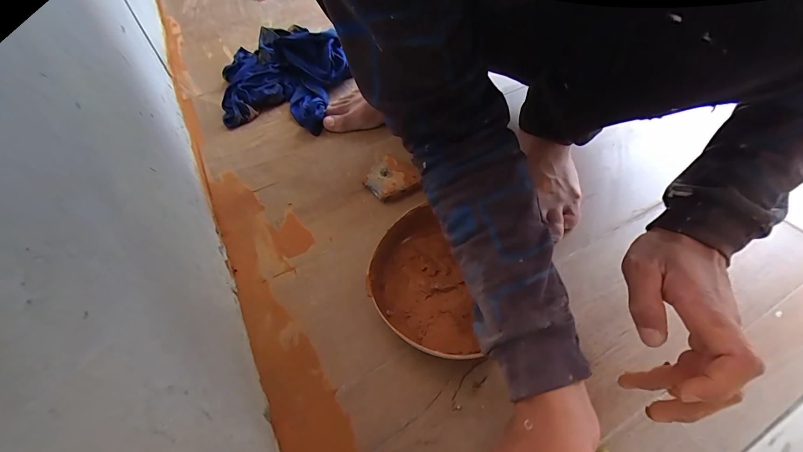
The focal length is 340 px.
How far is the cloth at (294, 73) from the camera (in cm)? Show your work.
Edge pixels: (222, 76), (352, 76)
Real size ≈ 23.4 cm
Size in pixels = 352 - 222 = 130 px
Depth = focal length × real size / size in pixels = 340 × 23.4 / 130 = 61.2 cm
